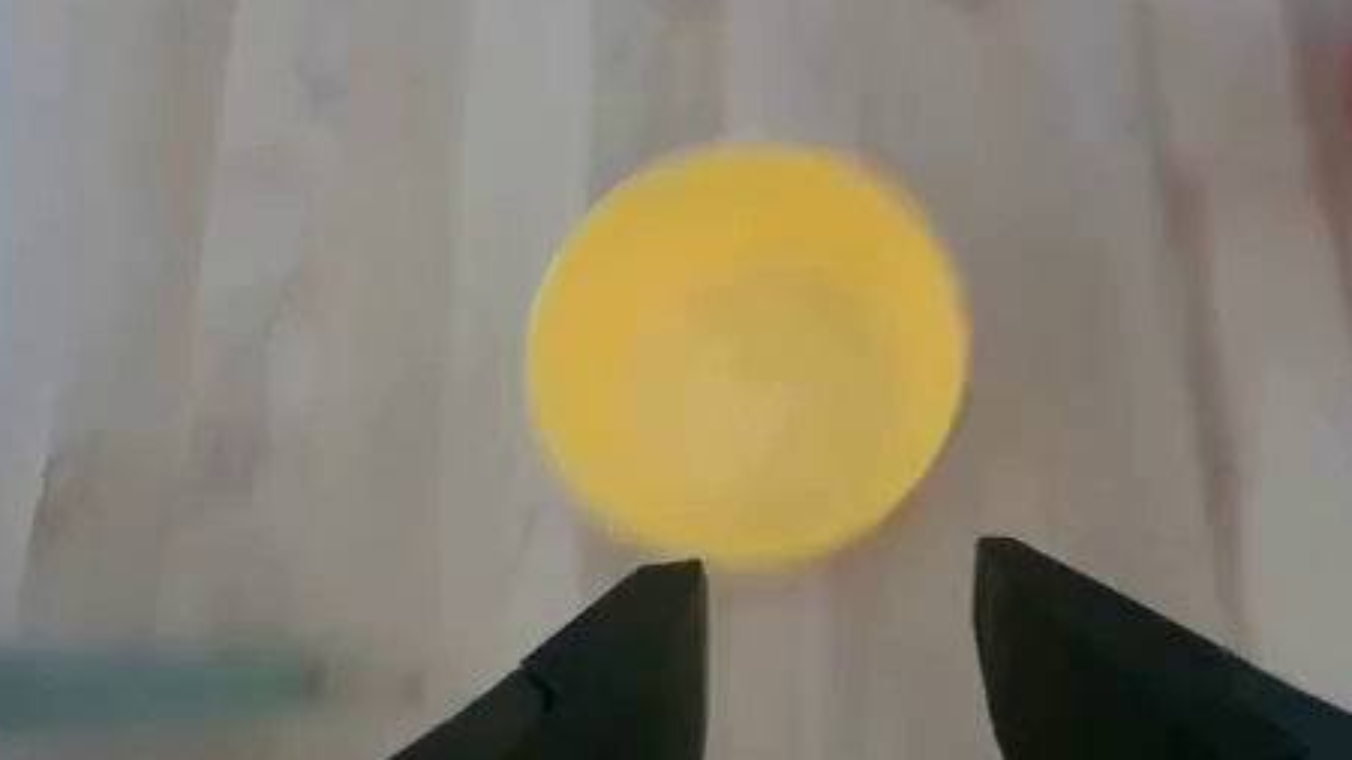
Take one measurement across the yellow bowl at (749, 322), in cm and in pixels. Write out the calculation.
True size ~ 12.6 cm
Edge pixels: (533, 311), (960, 393)
Size in pixels = sqrt((960 - 533)**2 + (393 - 311)**2) = 435 px
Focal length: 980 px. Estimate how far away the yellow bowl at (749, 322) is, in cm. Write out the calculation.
Depth = focal length * true size / size in pixels = 980 * 12.6 / 435 = 28.4 cm
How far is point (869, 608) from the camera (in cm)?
28.4
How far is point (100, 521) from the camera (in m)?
0.32
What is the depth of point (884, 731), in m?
0.27
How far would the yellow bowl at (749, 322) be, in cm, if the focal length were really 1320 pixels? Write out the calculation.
Depth = focal length * true size / size in pixels = 1320 * 12.6 / 435 = 38.2 cm
